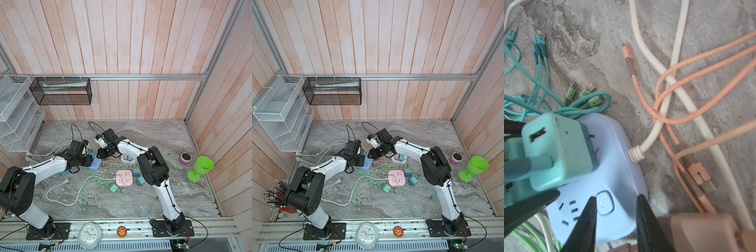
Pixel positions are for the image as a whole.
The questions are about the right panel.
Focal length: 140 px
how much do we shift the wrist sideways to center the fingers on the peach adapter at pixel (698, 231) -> 5.0 centimeters to the right.
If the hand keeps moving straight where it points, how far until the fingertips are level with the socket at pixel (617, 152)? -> The socket at pixel (617, 152): 2.7 centimeters.
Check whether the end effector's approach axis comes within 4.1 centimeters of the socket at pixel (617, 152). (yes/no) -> yes
